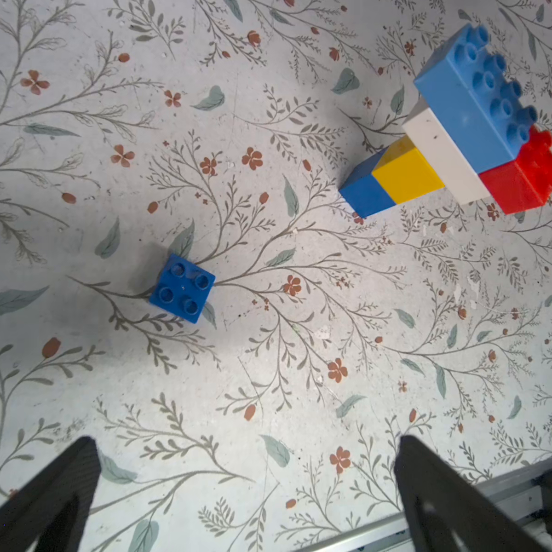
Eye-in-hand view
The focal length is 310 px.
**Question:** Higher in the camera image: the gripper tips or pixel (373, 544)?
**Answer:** the gripper tips

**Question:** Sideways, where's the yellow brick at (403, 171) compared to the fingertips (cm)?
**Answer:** right by 10.8

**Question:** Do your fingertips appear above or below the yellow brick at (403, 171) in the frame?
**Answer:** below

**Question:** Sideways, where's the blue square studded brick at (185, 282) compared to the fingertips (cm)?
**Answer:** left by 3.6

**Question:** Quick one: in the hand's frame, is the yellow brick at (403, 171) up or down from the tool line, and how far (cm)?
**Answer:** up by 5.3

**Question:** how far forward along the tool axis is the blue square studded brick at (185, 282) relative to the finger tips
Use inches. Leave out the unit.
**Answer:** 4.2

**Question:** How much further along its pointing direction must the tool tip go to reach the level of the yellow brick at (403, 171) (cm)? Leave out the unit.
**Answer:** 15.4

